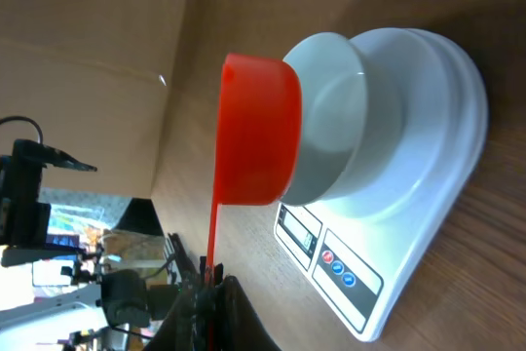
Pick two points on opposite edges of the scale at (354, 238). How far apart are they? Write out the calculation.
Real size ≈ 21.8 cm
Opposite edges: (327, 303), (441, 36)
Apparent size = √((441 - 327)² + (303 - 36)²) = 290 px
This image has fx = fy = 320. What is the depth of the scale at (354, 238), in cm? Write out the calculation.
Distance from the camera = focal length · real size / apparent size = 320 · 21.8 / 290 = 24.1 cm
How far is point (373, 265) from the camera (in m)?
0.230
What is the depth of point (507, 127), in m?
0.182
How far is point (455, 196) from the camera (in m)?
0.192
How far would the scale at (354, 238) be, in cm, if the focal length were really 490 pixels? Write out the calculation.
Distance from the camera = focal length · real size / apparent size = 490 · 21.8 / 290 = 36.8 cm
